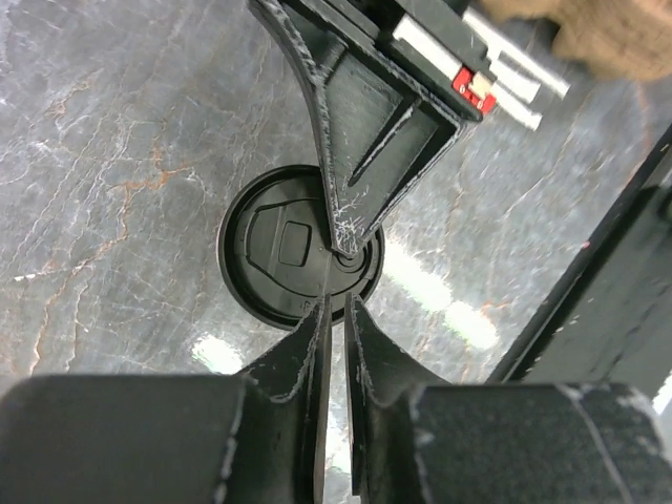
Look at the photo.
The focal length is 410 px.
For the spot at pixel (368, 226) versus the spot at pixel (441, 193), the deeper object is the spot at pixel (441, 193).
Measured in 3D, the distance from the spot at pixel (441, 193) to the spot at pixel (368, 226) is 15.9 cm.
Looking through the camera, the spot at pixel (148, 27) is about 29.9 cm away.
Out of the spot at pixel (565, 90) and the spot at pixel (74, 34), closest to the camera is the spot at pixel (74, 34).
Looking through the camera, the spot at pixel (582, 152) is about 36.3 cm away.
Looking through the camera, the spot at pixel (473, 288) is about 33.9 cm away.
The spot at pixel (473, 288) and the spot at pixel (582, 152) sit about 16.0 cm from each other.
